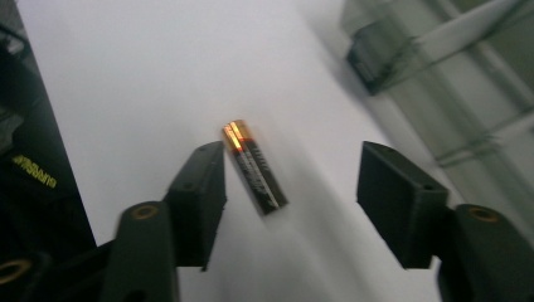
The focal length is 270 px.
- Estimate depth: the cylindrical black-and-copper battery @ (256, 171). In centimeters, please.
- About 13 cm.
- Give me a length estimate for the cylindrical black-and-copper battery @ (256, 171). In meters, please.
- About 0.05 m.
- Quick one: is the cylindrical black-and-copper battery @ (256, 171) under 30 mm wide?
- Yes.
